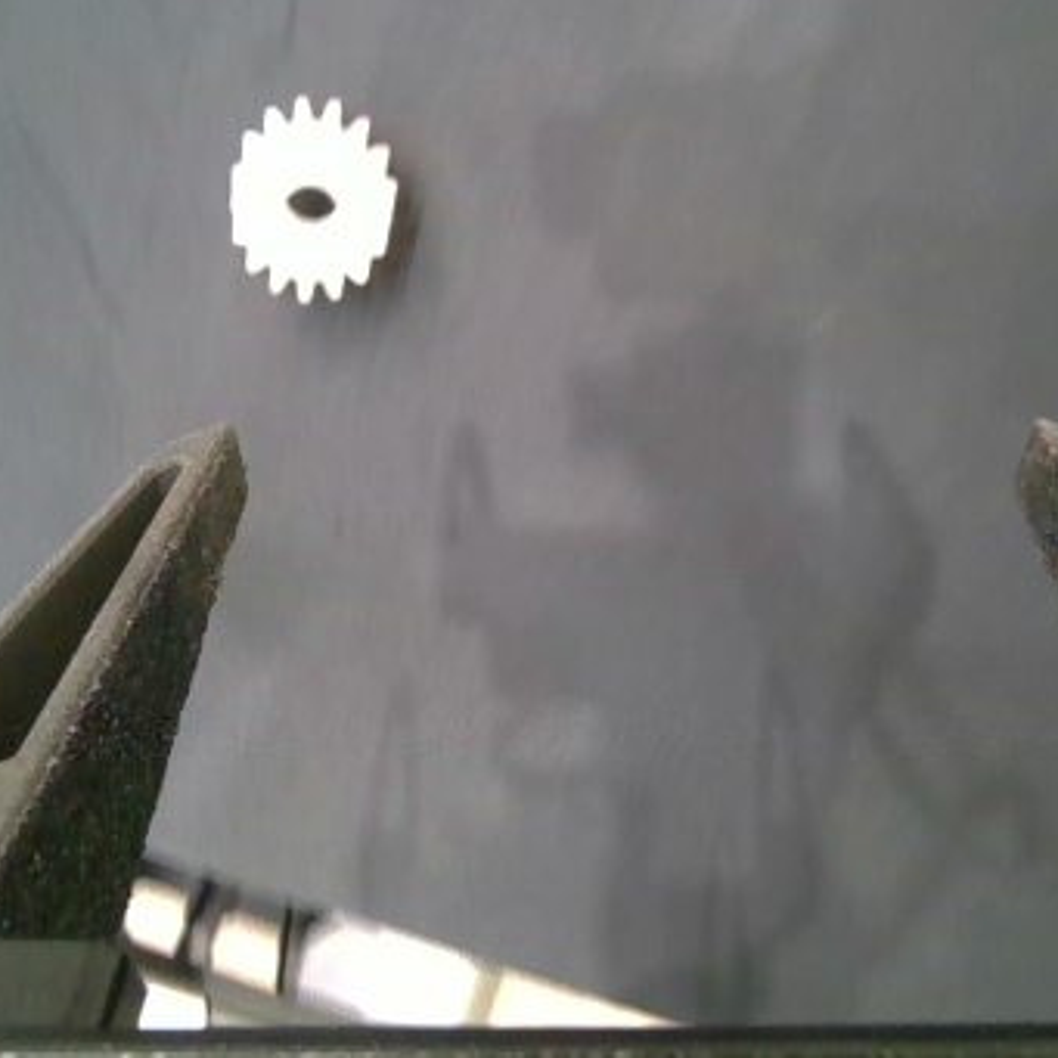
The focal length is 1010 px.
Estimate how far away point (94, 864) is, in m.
0.084
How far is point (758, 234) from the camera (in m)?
0.262
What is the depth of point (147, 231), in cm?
28.4
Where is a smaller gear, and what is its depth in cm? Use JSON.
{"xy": [314, 190], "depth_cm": 25.7}
